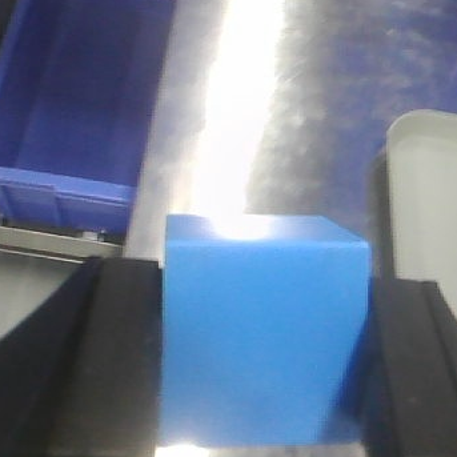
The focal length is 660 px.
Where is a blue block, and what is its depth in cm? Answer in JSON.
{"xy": [265, 292], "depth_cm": 10.5}
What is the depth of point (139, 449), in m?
0.079
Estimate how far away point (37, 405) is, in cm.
7.4
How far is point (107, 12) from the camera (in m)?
1.081
